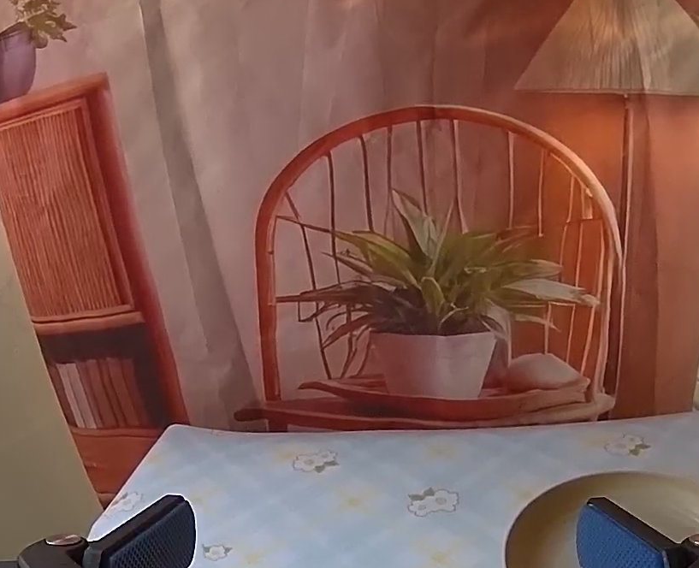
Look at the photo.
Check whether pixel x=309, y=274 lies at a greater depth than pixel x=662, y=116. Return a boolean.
true

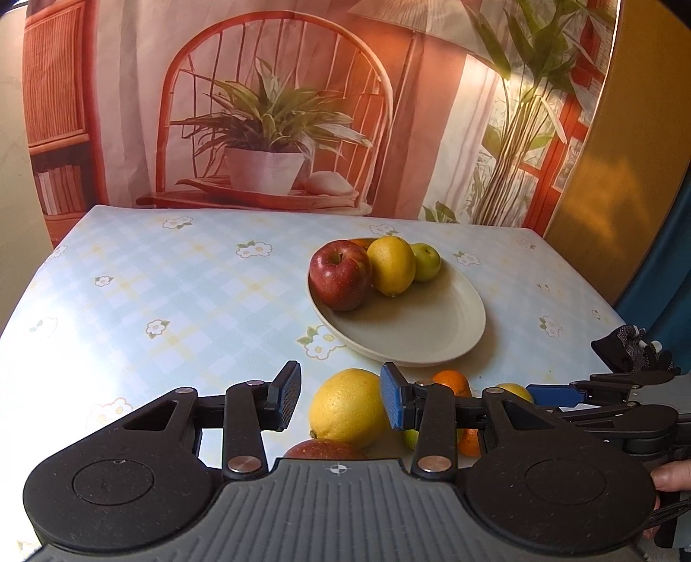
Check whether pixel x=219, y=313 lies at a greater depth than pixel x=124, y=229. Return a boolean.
false

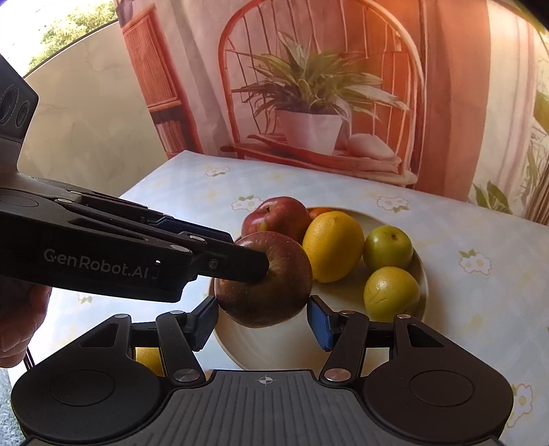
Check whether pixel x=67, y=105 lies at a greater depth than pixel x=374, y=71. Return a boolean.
true

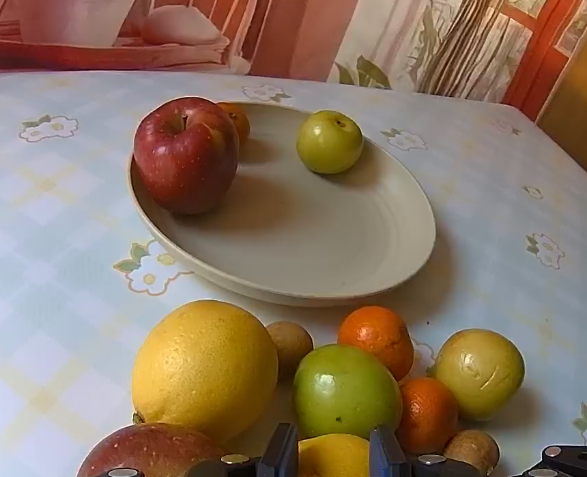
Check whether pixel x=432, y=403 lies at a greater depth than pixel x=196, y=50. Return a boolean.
false

